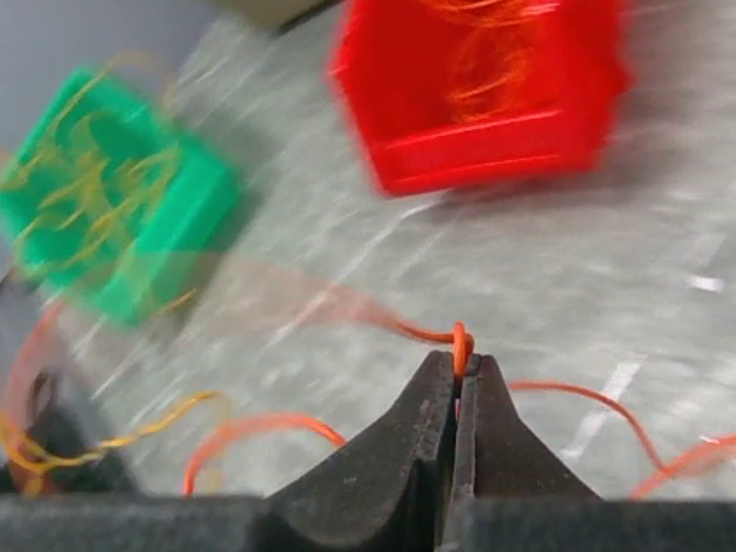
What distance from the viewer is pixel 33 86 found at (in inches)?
26.17

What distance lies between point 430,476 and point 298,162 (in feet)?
1.379

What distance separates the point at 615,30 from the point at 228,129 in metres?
0.310

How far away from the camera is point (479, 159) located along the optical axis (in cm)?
33.4

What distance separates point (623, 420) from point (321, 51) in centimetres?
35.0

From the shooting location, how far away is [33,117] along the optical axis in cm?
67.4

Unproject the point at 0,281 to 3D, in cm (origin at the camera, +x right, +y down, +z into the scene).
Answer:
(-31.5, 0.5, 71.5)

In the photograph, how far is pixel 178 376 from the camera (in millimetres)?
486

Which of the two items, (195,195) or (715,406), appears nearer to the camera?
(715,406)

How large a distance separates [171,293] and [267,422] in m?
0.132

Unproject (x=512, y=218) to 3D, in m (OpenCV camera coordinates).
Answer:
(0.069, -0.027, 0.354)

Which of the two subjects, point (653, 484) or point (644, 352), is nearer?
point (653, 484)

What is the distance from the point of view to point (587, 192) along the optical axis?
1.085 ft

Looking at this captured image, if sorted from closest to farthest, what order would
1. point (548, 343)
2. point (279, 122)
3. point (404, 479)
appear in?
point (404, 479) < point (548, 343) < point (279, 122)

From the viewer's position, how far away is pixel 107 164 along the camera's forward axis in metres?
0.592

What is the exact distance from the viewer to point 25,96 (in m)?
0.664

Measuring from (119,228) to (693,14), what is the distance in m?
0.425

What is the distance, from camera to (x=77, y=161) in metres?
0.593

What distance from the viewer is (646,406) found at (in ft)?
0.897

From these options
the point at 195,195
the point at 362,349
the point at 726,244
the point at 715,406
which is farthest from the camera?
the point at 195,195

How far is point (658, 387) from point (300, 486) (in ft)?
0.728

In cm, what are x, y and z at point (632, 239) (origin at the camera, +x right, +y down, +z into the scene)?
(11.1, -1.5, 30.5)

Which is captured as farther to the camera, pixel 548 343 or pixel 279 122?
pixel 279 122
